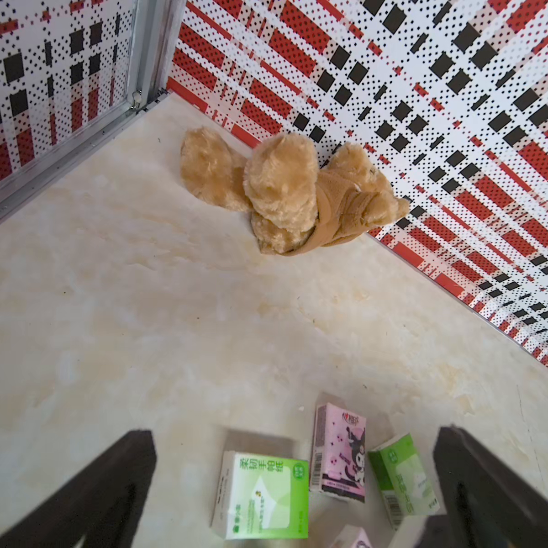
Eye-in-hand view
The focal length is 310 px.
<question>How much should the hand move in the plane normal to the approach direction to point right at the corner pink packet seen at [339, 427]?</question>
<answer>1.9 inches to the right and 7.3 inches down</answer>
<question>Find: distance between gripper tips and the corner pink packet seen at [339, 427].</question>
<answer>9.6 inches</answer>
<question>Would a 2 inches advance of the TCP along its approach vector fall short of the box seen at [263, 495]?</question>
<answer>yes</answer>
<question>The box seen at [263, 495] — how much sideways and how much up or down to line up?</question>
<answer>0.9 inches to the left and 7.0 inches down</answer>
